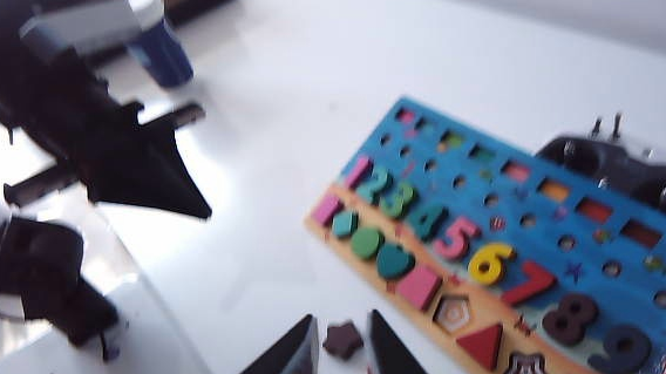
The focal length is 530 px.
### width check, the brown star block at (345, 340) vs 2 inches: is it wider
nope

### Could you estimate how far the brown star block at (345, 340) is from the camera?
approx. 394 millimeters

